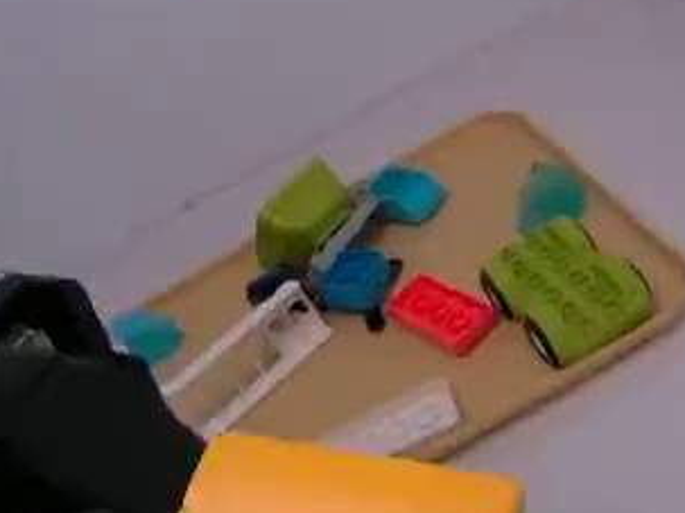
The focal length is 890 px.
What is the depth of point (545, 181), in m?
0.539
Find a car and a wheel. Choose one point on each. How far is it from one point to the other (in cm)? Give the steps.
Car: at (579, 297), depth ≈ 44.7 cm
Wheel: at (534, 331), depth ≈ 44.4 cm
Difference in the image plane ≈ 2.9 cm
Depth difference = 44.7 − 44.4 = 0.3 cm
Total distance = √(difference in the image plane² + depth difference²) = √(2.9² + 0.3²) = 2.9 cm
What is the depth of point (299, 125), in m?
0.760
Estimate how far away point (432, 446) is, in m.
0.428
